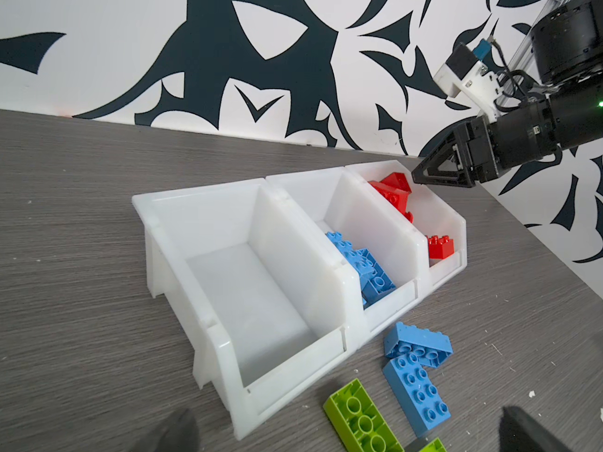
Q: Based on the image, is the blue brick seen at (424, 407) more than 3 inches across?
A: no
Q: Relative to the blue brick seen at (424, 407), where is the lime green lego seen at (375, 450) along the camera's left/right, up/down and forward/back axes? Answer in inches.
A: left by 1.9 inches; down by 0.5 inches; back by 1.5 inches
